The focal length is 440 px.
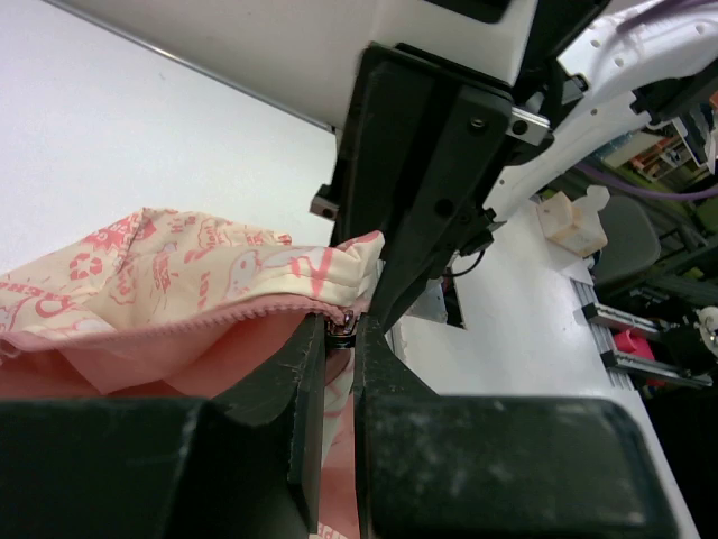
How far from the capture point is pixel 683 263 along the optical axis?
281.3 centimetres

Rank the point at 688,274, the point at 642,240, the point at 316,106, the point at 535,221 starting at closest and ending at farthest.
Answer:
the point at 316,106 < the point at 535,221 < the point at 642,240 < the point at 688,274

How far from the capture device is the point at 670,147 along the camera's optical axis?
4.227 metres

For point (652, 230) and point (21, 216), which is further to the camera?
point (652, 230)

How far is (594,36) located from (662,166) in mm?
4991

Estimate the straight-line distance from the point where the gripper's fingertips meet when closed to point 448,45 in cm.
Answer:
10.5

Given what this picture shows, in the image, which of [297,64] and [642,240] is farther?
[642,240]

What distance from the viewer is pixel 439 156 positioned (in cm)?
16.4

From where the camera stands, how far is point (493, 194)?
1.790 feet

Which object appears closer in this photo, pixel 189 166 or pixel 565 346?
pixel 189 166

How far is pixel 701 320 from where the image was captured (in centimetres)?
98.8

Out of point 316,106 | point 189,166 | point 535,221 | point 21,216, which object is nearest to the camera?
point 21,216

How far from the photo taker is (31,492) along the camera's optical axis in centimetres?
3.1

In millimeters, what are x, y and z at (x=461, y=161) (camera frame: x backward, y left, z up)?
(-164, -37, 41)

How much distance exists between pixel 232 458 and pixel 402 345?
54.2 cm

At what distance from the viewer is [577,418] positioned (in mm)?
34

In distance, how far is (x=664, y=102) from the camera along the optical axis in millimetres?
421

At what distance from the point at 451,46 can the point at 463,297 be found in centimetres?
58.1

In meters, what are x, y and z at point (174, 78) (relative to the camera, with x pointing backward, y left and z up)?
(-0.601, 0.260, 0.265)

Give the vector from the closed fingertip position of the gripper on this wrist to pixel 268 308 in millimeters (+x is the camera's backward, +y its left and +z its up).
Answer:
(0, 25, 6)

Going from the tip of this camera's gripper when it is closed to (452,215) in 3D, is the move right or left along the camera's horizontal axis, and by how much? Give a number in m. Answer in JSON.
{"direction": "right", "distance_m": 0.042}

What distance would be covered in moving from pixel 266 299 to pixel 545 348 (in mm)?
720

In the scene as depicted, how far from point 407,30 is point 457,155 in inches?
1.86

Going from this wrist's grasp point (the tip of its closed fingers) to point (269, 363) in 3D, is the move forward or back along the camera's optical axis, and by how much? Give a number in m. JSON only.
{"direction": "back", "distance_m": 0.049}

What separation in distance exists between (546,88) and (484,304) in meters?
0.483

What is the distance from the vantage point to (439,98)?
162 mm

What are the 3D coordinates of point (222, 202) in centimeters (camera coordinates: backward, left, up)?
(-53.9, 17.3, 8.3)
